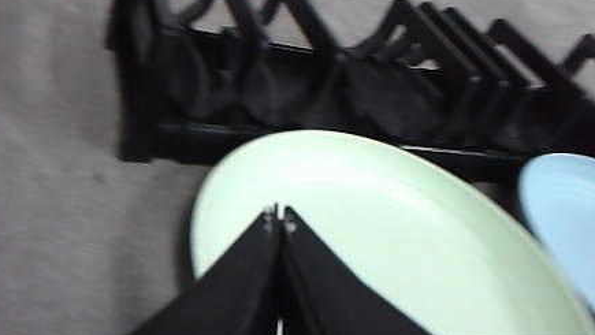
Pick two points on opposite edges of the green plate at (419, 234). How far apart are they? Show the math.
Actual span ≈ 19.8 cm
Opposite edges: (202, 185), (568, 285)
Span in pixels = √((568 - 202)² + (285 - 185)²) = 379 px
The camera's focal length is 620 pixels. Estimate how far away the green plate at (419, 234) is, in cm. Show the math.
Depth = focal length × actual span / span in pixels = 620 × 19.8 / 379 = 32.4 cm
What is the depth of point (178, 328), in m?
0.08
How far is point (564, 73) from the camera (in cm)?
43.3
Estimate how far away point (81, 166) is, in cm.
30.1
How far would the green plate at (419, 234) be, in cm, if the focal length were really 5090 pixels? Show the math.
Depth = focal length × actual span / span in pixels = 5090 × 19.8 / 379 = 265.9 cm
